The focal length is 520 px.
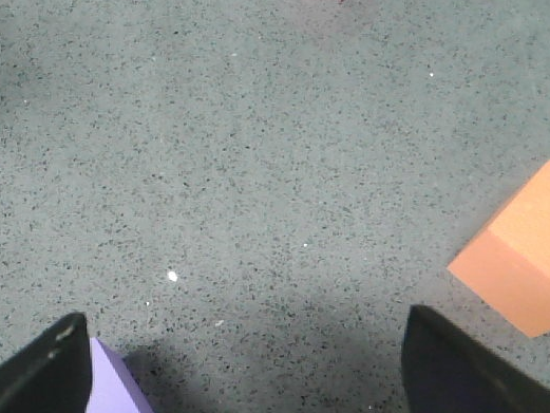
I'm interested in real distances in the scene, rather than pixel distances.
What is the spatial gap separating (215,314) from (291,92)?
6.64 inches

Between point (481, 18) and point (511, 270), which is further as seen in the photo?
point (481, 18)

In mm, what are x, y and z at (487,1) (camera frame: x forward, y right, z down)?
(426, 168, -162)

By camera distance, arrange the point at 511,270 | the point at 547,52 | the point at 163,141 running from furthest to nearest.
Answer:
1. the point at 547,52
2. the point at 163,141
3. the point at 511,270

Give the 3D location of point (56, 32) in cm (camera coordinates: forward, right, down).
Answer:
(38.5, -16.4, -13.1)

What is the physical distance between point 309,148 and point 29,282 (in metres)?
0.197

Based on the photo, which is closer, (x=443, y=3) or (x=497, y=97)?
(x=497, y=97)

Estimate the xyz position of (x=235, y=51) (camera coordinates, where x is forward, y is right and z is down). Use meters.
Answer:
(0.388, -0.029, -0.116)

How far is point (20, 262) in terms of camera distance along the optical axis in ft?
1.007

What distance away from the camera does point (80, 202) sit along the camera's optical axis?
0.327 m

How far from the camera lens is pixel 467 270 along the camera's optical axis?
12.17 inches

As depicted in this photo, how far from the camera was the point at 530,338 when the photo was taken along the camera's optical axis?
30.9 centimetres

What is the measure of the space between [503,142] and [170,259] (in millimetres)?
238

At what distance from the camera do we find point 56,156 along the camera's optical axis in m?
0.339

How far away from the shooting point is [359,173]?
35.0 cm

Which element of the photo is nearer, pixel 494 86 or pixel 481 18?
pixel 494 86

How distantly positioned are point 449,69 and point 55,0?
0.998 ft

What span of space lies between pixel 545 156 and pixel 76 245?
313 mm

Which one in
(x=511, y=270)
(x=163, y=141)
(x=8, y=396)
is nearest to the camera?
(x=8, y=396)

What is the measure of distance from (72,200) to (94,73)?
0.102 meters

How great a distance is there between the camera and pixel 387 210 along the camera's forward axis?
33.9cm

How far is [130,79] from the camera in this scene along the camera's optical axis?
370 millimetres

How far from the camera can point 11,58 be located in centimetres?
37.2
